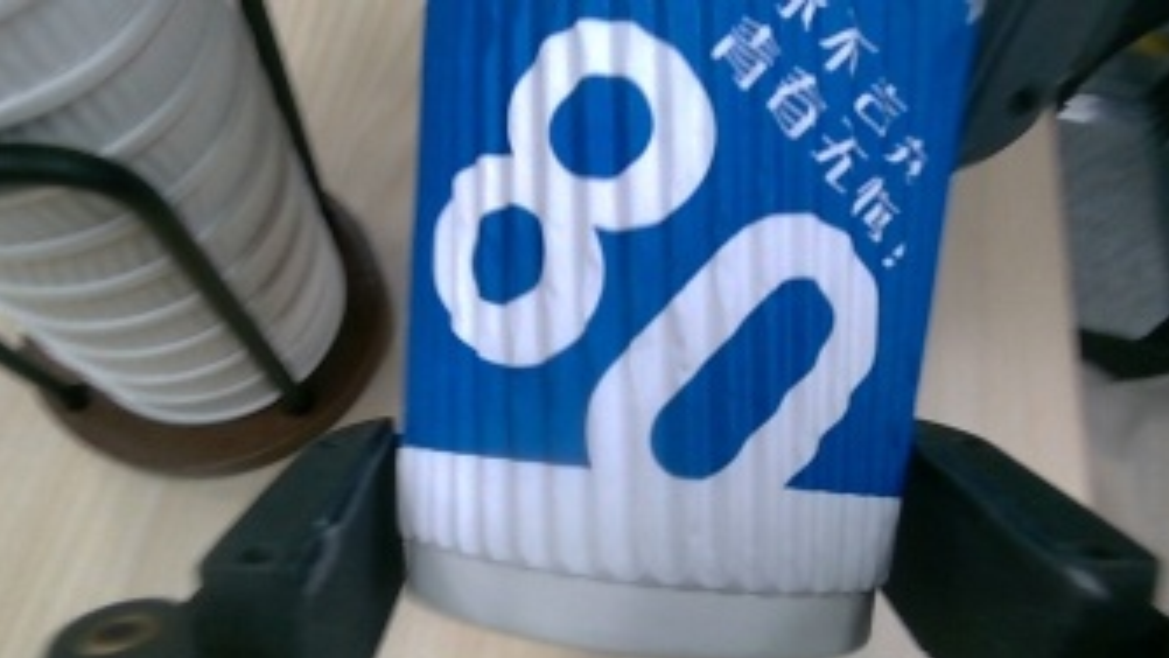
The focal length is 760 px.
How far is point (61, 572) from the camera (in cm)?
21.4
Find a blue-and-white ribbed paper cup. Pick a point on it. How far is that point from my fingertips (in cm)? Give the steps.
Where the fingertips would meet: at (632, 470), depth ≈ 11.4 cm
Blue-and-white ribbed paper cup: at (687, 155), depth ≈ 6.6 cm
Ahead = object depth - fingertip depth = 6.6 - 11.4 = -4.8 cm
Right of the fingertips ≈ 0.1 cm
Down from the fingertips ≈ -3.1 cm
Distance = √(ahead² + right² + down²) = √((-4.8)² + 0.1² + (-3.1)²) = 5.7 cm
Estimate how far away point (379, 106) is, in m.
0.280
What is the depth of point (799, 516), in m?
0.072
